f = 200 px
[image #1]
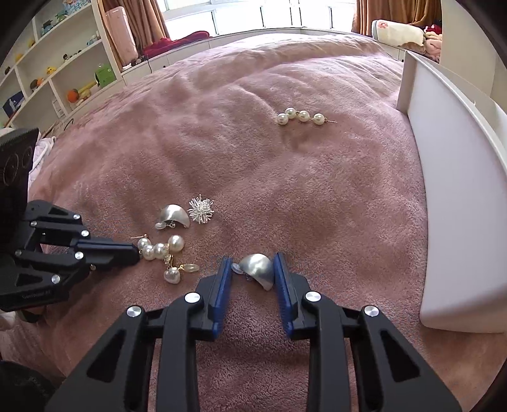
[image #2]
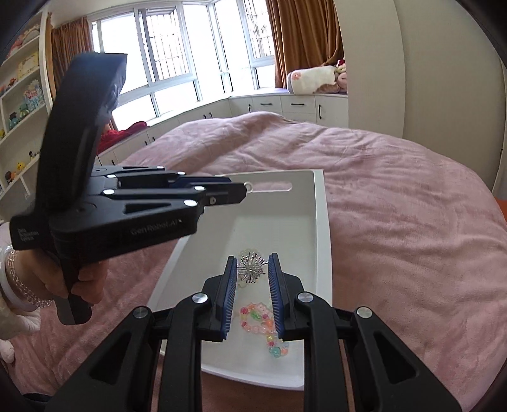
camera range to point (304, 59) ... 159.5 cm.
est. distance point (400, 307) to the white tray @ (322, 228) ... 16.0 cm.
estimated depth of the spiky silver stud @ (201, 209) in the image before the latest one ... 14.2 cm.
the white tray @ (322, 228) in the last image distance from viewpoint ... 20.3 cm.
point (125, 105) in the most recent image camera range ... 161.8 cm.
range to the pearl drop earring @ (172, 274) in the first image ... 11.5 cm.
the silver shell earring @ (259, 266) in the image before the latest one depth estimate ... 11.0 cm.
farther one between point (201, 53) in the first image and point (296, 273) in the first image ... Point (201, 53) in the first image.
